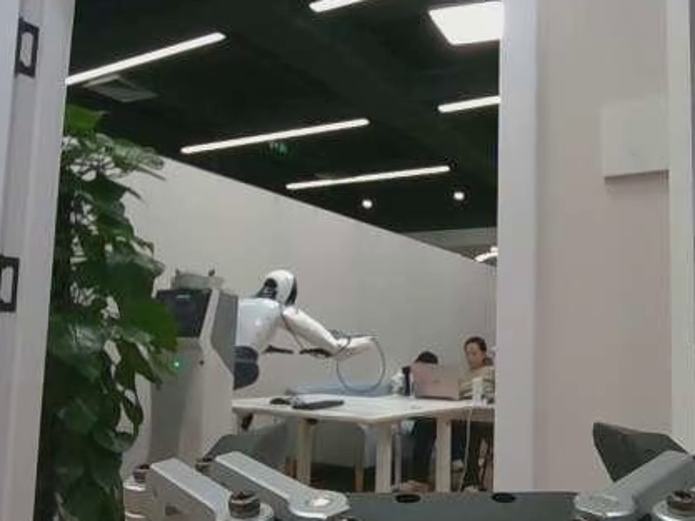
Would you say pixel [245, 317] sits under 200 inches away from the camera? yes
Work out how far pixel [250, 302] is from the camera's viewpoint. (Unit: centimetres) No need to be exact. 299 centimetres
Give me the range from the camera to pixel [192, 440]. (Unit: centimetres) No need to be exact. 255 centimetres
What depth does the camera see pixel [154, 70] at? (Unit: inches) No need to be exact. 256 inches
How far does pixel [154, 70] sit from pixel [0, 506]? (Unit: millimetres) 5696 millimetres
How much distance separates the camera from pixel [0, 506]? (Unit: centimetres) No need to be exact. 143 centimetres
